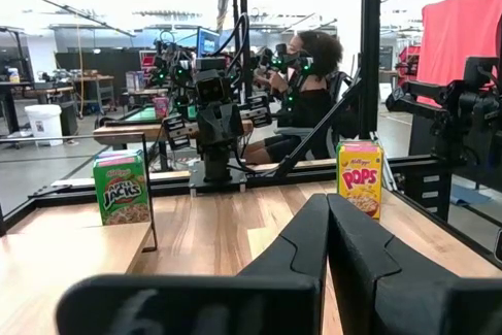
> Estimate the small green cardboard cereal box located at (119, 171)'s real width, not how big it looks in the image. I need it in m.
approximately 0.069 meters
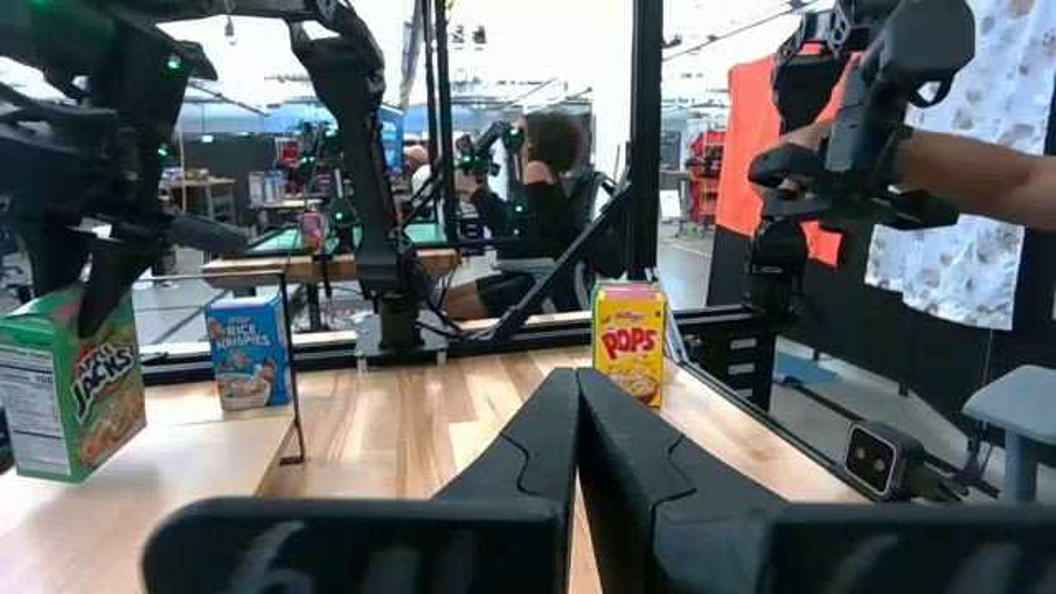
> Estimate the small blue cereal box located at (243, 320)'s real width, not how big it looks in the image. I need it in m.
approximately 0.070 meters
